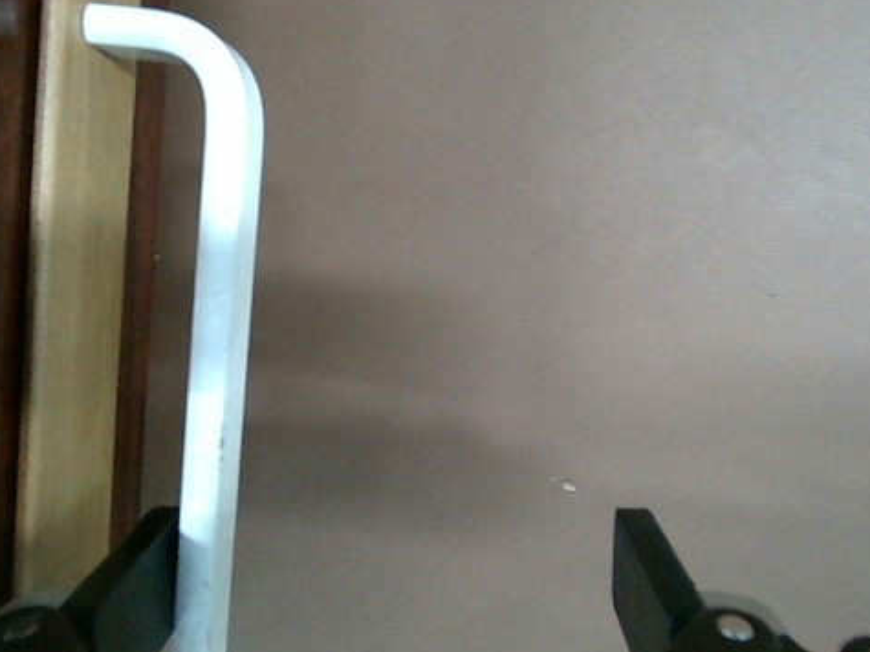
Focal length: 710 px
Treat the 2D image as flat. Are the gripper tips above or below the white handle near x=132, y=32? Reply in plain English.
The gripper tips appear below the white handle near x=132, y=32 in the 2D image.
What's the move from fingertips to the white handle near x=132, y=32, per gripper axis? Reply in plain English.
The white handle near x=132, y=32 is 49 millimeters to the left, 111 millimeters up and 22 millimeters back.
